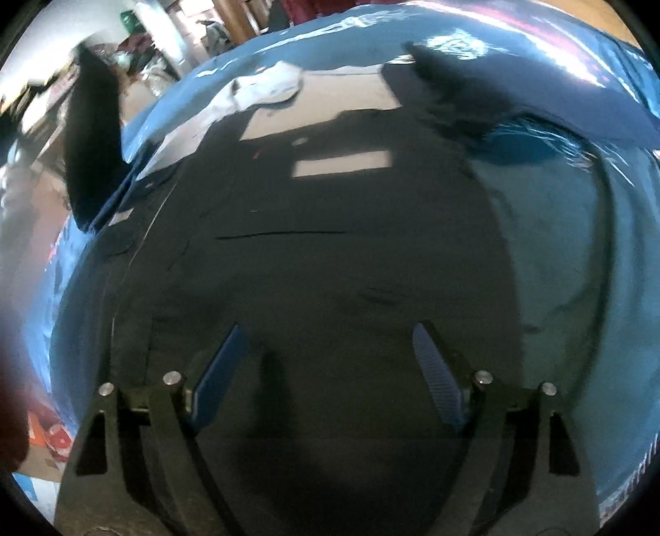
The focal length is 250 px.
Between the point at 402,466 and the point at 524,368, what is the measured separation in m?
0.083

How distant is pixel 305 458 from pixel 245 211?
18.6 cm

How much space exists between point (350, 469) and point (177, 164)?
1.308 ft

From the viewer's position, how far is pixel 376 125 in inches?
8.14

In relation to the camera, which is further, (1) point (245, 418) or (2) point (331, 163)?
(2) point (331, 163)

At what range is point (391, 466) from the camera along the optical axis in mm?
86

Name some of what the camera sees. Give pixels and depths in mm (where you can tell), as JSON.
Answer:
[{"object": "dark garment", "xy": [330, 256], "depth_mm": 161}, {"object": "blue cover", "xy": [578, 268]}]

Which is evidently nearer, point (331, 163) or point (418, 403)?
point (418, 403)

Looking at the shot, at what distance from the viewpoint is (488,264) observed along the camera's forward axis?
0.424 ft

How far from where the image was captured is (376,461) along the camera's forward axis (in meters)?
0.089

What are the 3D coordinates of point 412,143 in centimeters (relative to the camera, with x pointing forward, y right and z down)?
(18.5, 7.2, -9.9)

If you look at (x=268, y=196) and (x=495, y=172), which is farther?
(x=268, y=196)

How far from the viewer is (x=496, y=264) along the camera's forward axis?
128 mm

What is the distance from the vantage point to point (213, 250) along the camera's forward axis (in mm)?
196

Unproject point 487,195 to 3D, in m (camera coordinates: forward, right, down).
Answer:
(0.147, 0.113, -0.047)

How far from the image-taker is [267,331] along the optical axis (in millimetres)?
147

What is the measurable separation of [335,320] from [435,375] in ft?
0.232

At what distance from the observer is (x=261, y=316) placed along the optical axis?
153 millimetres
